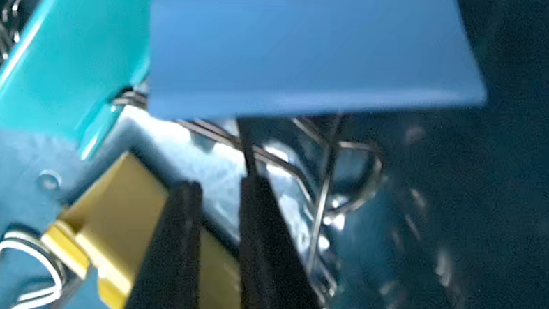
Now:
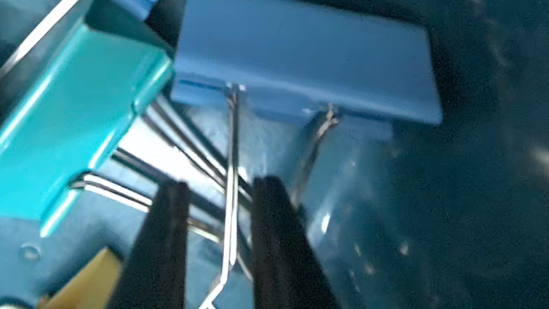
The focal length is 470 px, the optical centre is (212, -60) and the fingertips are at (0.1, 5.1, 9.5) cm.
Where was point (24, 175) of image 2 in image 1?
[55, 86]
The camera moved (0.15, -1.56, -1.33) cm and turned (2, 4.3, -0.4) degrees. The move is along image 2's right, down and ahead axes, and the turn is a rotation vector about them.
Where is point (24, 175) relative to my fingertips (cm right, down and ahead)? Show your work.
Match in image 1: (55, 86)
Lens distortion: small, but non-square pixels can throw off triangulation
Estimated depth ≈ 9.9 cm
Right of the camera ≈ -4.0 cm
Down from the camera ≈ 4.6 cm
From the fingertips = (right, down, depth) − fingertips = (-4.0, 4.6, 9.9) − (0.1, 5.1, 9.5) = (-4.1, -0.5, 0.4) cm
Between the fingers? maybe
